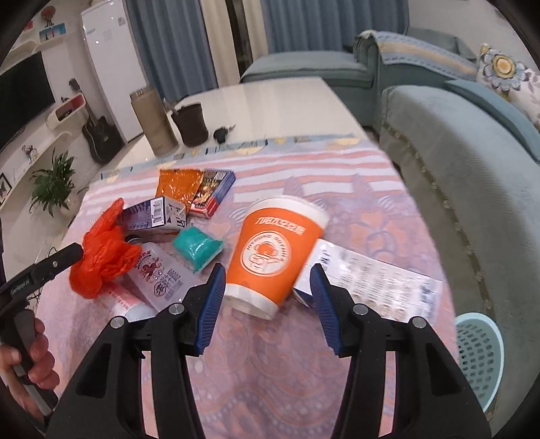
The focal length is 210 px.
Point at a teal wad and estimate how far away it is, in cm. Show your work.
Pixel: (197, 247)
Edge pixels: (183, 258), (208, 234)
Apparent size = sqrt((208 - 183)^2 + (258 - 234)^2) = 35 px
Real size ≈ 3.9 cm
Depth = focal length * real size / apparent size = 210 * 3.9 / 35 = 23.4 cm
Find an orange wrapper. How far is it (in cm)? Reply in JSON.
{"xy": [176, 182], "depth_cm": 30.0}
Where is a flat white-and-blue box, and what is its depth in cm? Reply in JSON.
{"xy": [375, 274], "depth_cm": 16.0}
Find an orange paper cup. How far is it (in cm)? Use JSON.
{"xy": [273, 257], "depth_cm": 17.4}
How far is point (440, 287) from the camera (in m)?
0.129
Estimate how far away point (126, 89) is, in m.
1.337
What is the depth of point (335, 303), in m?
0.083
